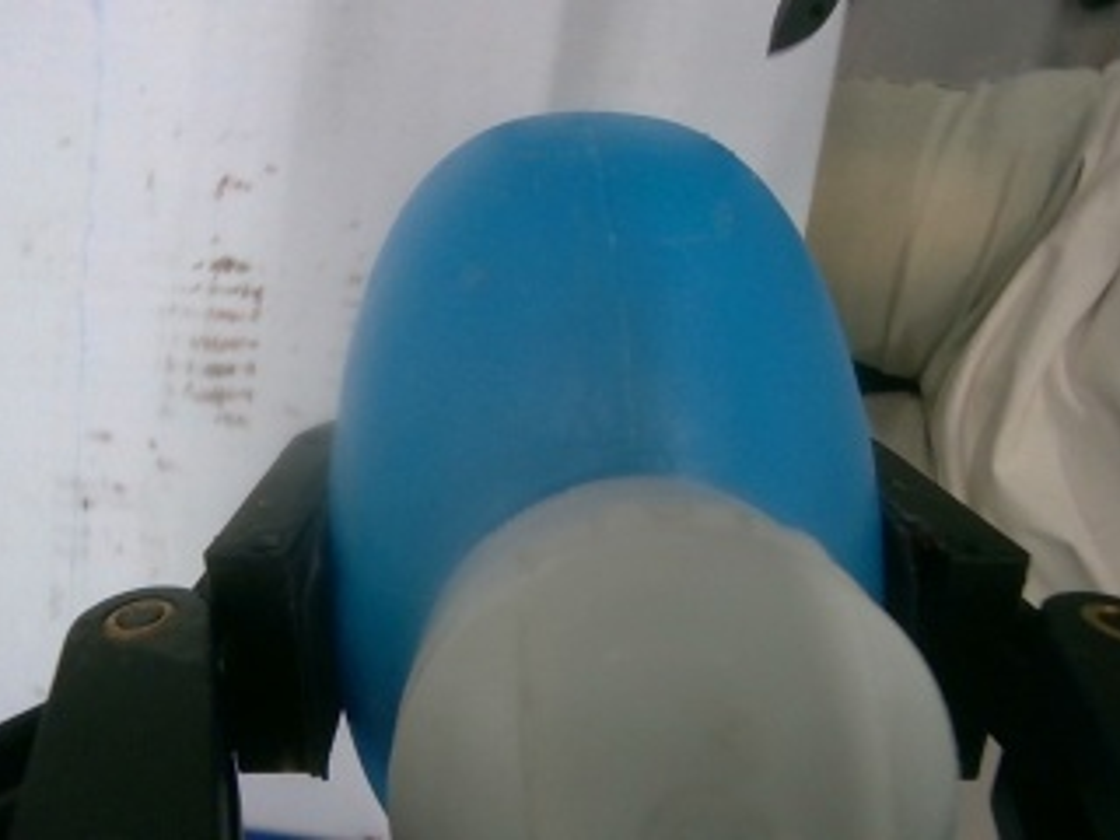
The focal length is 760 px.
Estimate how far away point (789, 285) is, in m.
0.08
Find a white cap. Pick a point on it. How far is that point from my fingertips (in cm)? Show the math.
Where the fingertips would meet: pixel (572, 465), depth ≈ 11.2 cm
White cap: pixel (670, 687), depth ≈ 5.3 cm
Ahead = object depth − fingertip depth = 5.3 − 11.2 = -5.9 cm
Right of the fingertips ≈ 0.1 cm
Down from the fingertips ≈ 1.2 cm
Straight-line distance = √(ahead² + right² + down²) = √((-5.9)² + 0.1² + 1.2²) = 6.0 cm
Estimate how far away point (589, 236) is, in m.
0.08
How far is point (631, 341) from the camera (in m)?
0.07
